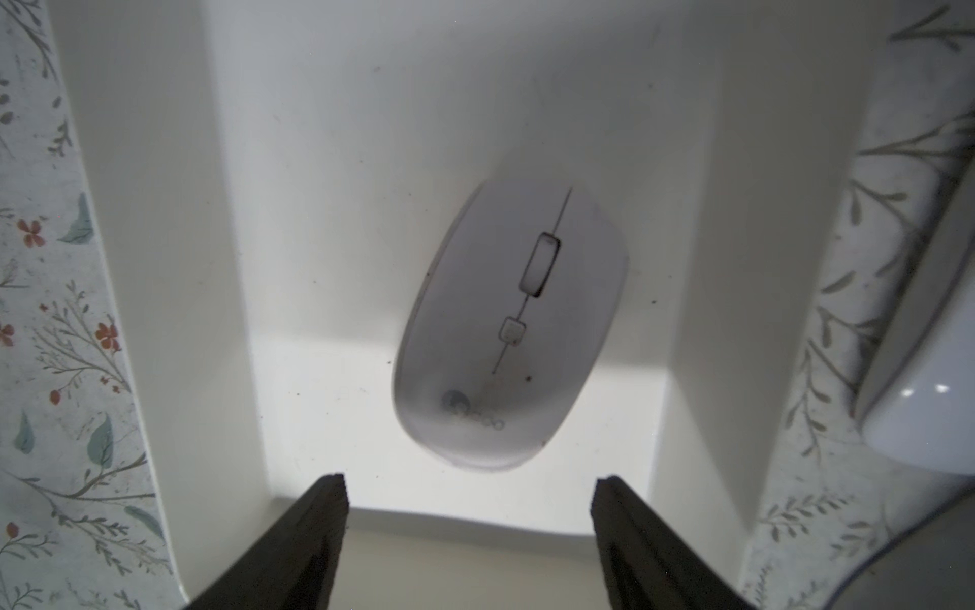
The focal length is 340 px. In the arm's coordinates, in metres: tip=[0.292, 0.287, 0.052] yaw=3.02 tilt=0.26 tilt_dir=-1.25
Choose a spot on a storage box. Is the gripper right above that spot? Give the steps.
Storage box: pixel (158, 265)
Where the gripper would land: (484, 468)
Error right in the picture ≈ -0.104 m
Error up in the picture ≈ 0.057 m
Picture right, in the arm's axes = (cos(yaw), sin(yaw)) = (cos(3.02), sin(3.02)) = (-0.993, 0.121)
Picture up, in the arm's axes = (-sin(yaw), cos(yaw)) = (-0.121, -0.993)
Move = error right · picture right + error up · picture up = -0.104 · (-0.993, 0.121) + 0.057 · (-0.121, -0.993) = (0.096, -0.069) m
New position = tip + move = (0.292, 0.287) + (0.096, -0.069) = (0.388, 0.218) m
Distance to move = √(0.096² + (-0.069)²) = 0.118 m
Lined up (within 0.02 m)? 0.118 ≥ 0.02, so no
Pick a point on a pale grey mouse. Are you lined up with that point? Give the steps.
Pale grey mouse: pixel (512, 327)
Where the gripper would land: (484, 468)
Error right in the picture ≈ 0.007 m
Error up in the picture ≈ 0.041 m
Picture right, in the arm's axes = (cos(yaw), sin(yaw)) = (cos(3.02), sin(3.02)) = (-0.993, 0.121)
Picture up, in the arm's axes = (-sin(yaw), cos(yaw)) = (-0.121, -0.993)
Move = error right · picture right + error up · picture up = 0.007 · (-0.993, 0.121) + 0.041 · (-0.121, -0.993) = (-0.012, -0.040) m
New position = tip + move = (0.292, 0.287) + (-0.012, -0.040) = (0.280, 0.247) m
Distance to move = √((-0.012)² + (-0.040)²) = 0.042 m
Lined up (within 0.02 m)? 0.042 ≥ 0.02, so no
